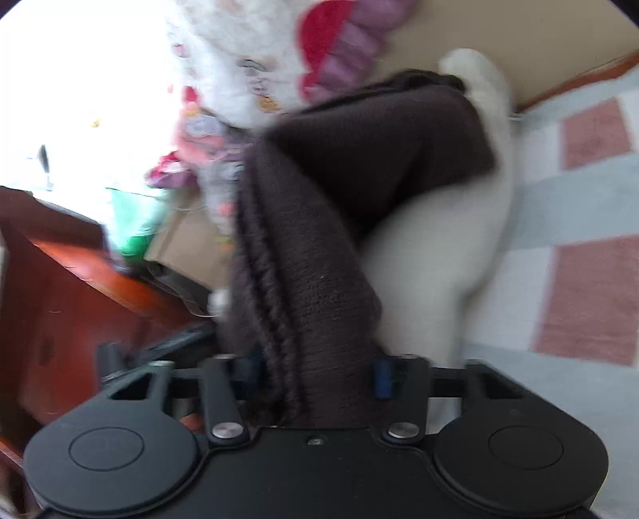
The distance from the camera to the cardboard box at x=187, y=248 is 0.64 m.
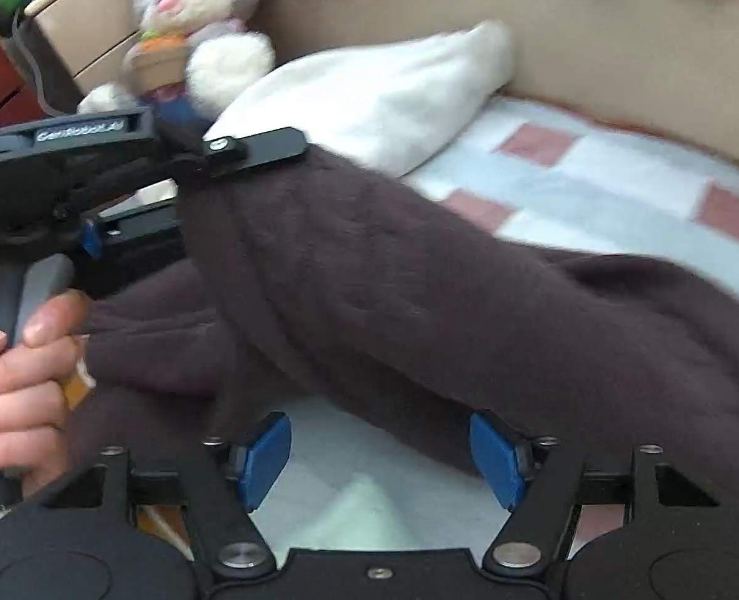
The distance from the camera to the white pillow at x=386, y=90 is 0.41 m.
